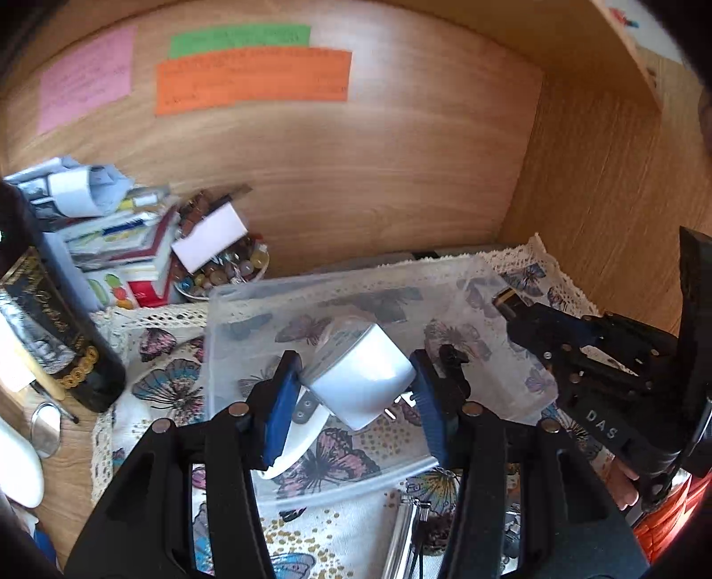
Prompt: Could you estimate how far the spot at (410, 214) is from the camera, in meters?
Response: 0.377 meters

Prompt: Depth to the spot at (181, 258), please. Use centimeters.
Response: 21.8 centimeters

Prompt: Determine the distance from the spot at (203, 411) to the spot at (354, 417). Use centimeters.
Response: 15.6 centimeters

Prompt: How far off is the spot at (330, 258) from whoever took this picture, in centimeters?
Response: 37.9 centimeters

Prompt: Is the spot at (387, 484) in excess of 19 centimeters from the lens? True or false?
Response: false

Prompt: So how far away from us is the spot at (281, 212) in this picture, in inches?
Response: 12.3 inches

